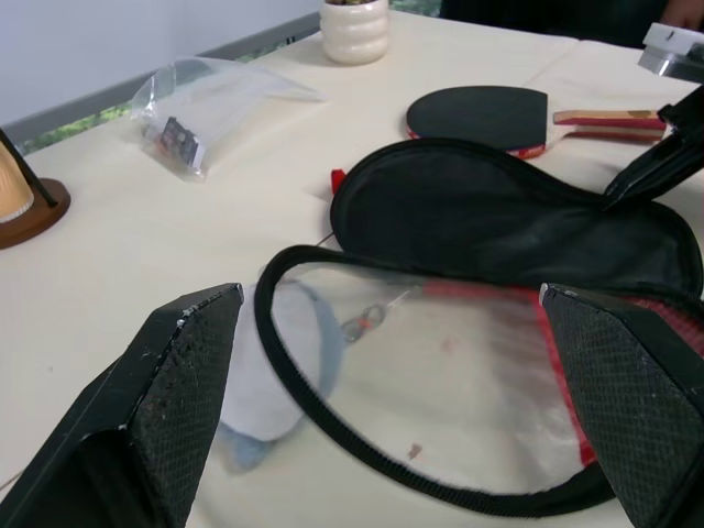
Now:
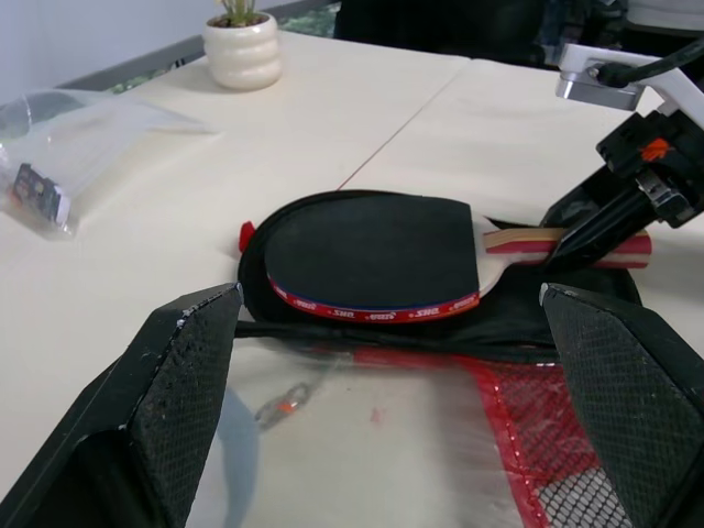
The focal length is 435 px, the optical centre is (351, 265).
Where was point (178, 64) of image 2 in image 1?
[289, 41]
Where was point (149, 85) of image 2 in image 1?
[268, 57]
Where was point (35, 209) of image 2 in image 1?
[177, 155]
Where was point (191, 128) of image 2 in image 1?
[304, 95]
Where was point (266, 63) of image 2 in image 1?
[375, 39]
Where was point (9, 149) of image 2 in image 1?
[158, 105]
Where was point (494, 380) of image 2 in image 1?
hidden
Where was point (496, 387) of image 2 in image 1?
hidden
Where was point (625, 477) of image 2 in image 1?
on the gripper
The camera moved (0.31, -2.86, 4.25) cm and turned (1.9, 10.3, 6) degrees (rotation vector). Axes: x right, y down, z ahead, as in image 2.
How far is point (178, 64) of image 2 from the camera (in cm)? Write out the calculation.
Same point in image 1: (289, 41)
Lens distortion: small
Corrected for the turn = (289, 41) rotated by (-1.9, -10.3, -6) degrees = (184, 61)
Disparity in x = 184 - 178 = 6 px, too small to triangulate
Depth ≈ 76.0 cm
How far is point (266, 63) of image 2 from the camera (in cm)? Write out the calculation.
Same point in image 1: (375, 39)
Lens distortion: small
Corrected for the turn = (375, 39) rotated by (-1.9, -10.3, -6) degrees = (274, 57)
Disparity in x = 274 - 266 = 8 px, too small to triangulate
Depth ≈ 54.8 cm
